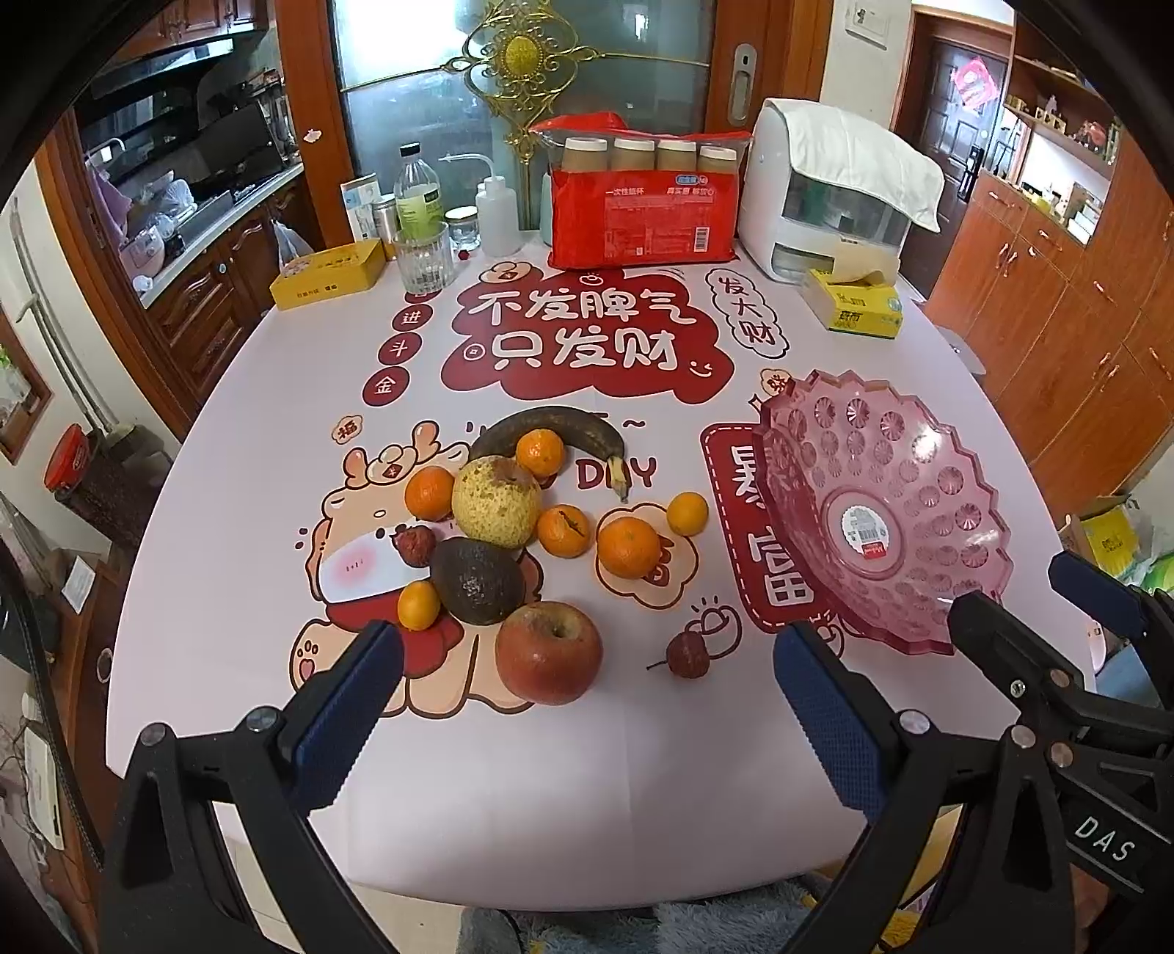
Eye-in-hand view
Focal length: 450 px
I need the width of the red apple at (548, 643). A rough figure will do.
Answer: 6 centimeters
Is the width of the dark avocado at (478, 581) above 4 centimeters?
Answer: yes
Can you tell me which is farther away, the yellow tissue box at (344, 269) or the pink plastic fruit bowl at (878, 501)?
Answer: the yellow tissue box
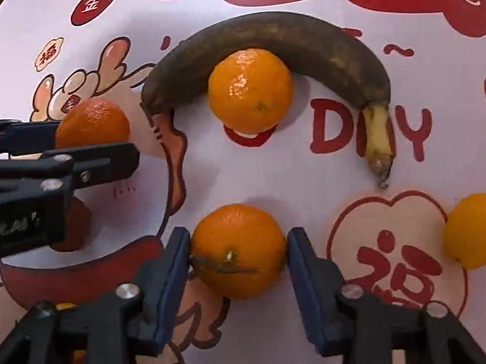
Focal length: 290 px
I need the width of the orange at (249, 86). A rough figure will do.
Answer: 4 centimeters
